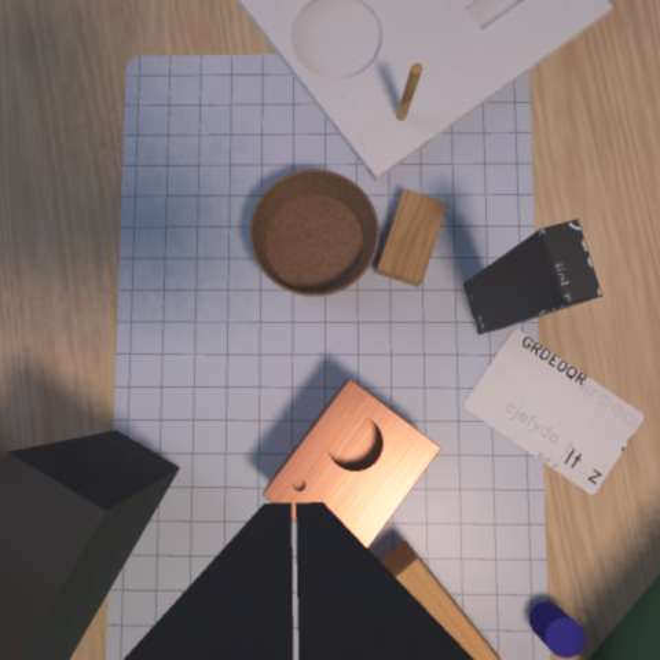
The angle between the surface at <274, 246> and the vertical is 89 degrees.
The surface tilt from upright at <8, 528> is 90 degrees.
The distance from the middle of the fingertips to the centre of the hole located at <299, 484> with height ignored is 0.9 inches.
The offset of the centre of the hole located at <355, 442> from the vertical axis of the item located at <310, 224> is 4.4 inches.
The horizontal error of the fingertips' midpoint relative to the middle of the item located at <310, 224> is 4.3 inches.
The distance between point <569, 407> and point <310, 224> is 7.0 inches.
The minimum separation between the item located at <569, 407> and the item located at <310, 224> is 3.5 inches.
